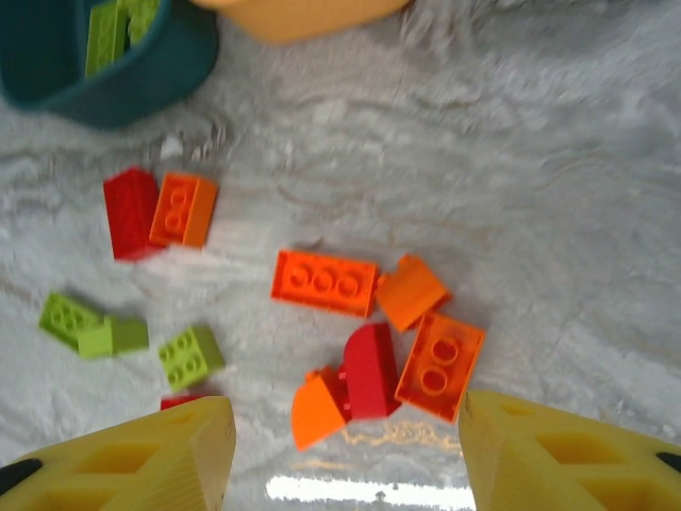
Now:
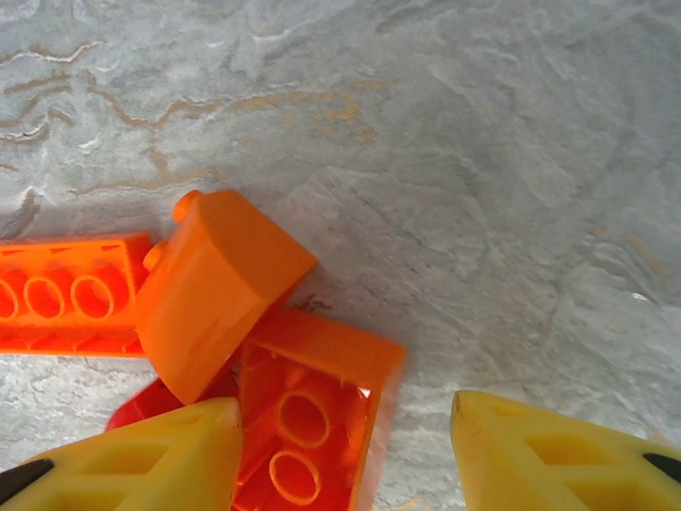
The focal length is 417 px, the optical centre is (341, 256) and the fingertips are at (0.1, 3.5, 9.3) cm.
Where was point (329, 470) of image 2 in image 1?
[451, 378]
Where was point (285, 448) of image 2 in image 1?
[431, 366]
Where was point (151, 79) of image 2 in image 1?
[399, 205]
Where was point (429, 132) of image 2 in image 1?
[515, 251]
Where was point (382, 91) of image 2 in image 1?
[498, 232]
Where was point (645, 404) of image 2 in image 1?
[598, 395]
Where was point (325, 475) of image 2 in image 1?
[449, 379]
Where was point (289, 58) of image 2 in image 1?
[462, 211]
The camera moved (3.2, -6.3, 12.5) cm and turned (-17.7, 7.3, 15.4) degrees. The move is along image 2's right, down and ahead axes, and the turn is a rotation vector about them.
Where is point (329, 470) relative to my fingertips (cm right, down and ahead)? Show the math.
Match in image 1: (451, 378)
Lens distortion: small
With the camera's turn undone = (451, 378) rotated by (17.7, -7.3, -15.4) degrees = (403, 221)
Parallax in y = 221 - 470 = -249 px
Pixels from centre = 221 - 256 = -35 px
Depth = (focal length · move down - pixels from centre · move ahead) / parallax = (417 · (-6.3) - (-35) · 12.5) / (-249) = (-2627.1 - (-437.5)) / (-249) = -2189.6 / (-249) = 8.8 cm
Right of the camera = (x - centre x) · depth / focal length = (329 - 341) · 8.8 / 417 = -0.3 cm
Down from the camera = (y - centre y) · depth / focal length = (470 - 256) · 8.8 / 417 = 4.5 cm
From the fingertips = (right, down, depth) - fingertips = (-0.3, 4.5, 8.8) - (0.1, 3.5, 9.3) = (-0.4, 1.0, -0.5) cm
If I closed now, would that point be between the fingertips? yes
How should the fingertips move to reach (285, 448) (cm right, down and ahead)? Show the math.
Match in image 1: (431, 366)
Lens distortion: small
With the camera's turn undone = (431, 366) rotated by (17.7, -7.3, -15.4) degrees = (383, 216)
Parallax in y = 216 - 448 = -232 px
Pixels from centre = 216 - 256 = -40 px
Depth = (focal length · move down - pixels from centre · move ahead) / parallax = (417 · (-6.3) - (-40) · 12.5) / (-232) = (-2627.1 - (-500)) / (-232) = -2127.1 / (-232) = 9.2 cm
Right of the camera = (x - centre x) · depth / focal length = (285 - 341) · 9.2 / 417 = -1.2 cm
Down from the camera = (y - centre y) · depth / focal length = (448 - 256) · 9.2 / 417 = 4.2 cm
From the fingertips = (right, down, depth) - fingertips = (-1.2, 4.2, 9.2) - (0.1, 3.5, 9.3) = (-1.3, 0.7, -0.1) cm
If I closed now, would that point be between the fingertips? yes
